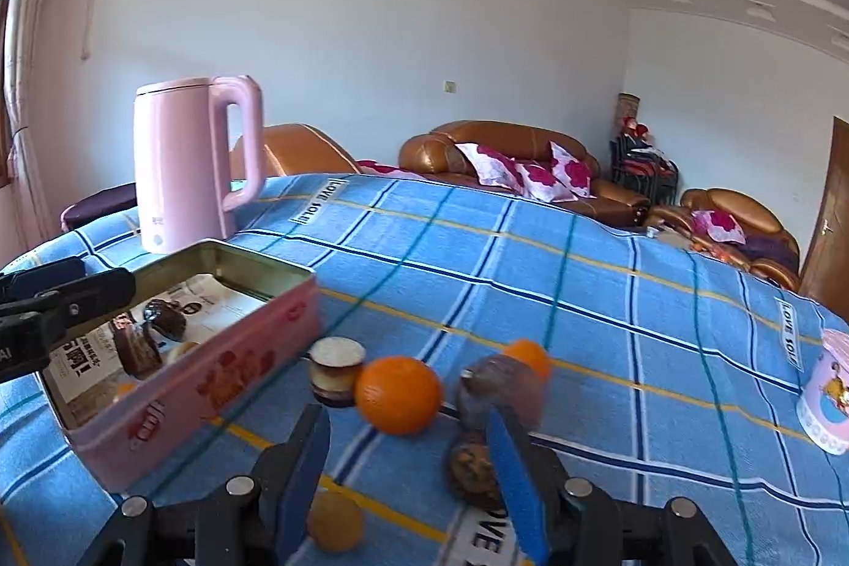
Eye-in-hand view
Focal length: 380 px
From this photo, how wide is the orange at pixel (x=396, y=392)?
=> Roughly 1.8in.
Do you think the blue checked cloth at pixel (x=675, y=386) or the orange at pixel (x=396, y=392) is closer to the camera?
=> The closer one is the orange.
